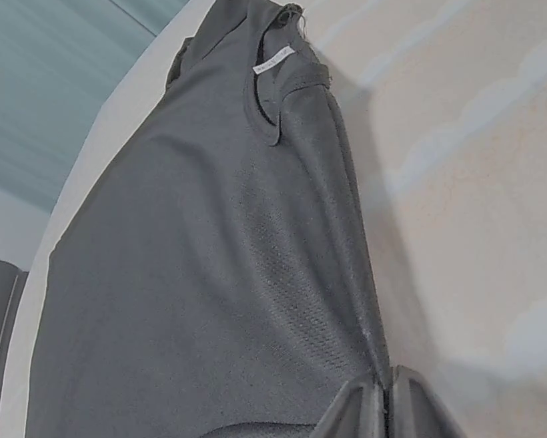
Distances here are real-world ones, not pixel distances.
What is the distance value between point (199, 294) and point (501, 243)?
0.505ft

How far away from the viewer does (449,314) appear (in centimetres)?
9.4

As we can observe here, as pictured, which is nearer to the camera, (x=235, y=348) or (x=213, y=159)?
(x=235, y=348)

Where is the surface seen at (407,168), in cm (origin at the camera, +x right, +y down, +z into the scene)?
(5.1, -1.9, 12.5)

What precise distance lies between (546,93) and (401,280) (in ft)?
0.273

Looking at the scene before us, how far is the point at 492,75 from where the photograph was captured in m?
0.109

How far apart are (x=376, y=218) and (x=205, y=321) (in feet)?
0.342

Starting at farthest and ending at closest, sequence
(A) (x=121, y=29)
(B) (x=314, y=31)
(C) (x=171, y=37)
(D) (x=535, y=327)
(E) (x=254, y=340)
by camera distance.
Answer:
(A) (x=121, y=29) > (C) (x=171, y=37) > (B) (x=314, y=31) > (E) (x=254, y=340) > (D) (x=535, y=327)

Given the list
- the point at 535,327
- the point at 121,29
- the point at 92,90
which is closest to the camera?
the point at 535,327

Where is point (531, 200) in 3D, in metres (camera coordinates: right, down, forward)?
(0.075, -0.005, 0.083)

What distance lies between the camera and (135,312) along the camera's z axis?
0.248 m

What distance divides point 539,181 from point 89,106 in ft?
7.502

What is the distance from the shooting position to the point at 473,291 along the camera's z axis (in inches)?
3.54

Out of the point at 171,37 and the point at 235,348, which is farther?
the point at 171,37

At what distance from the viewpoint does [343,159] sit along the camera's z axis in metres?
0.144

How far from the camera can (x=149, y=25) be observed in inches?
63.35

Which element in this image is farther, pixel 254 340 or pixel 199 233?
pixel 199 233

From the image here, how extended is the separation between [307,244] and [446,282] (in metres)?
0.058

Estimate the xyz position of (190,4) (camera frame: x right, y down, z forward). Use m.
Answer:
(-0.307, -0.686, 1.045)

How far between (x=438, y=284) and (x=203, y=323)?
0.123 metres

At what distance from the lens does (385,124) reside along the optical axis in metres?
0.145

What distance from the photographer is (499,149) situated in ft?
0.317

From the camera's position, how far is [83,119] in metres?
2.008
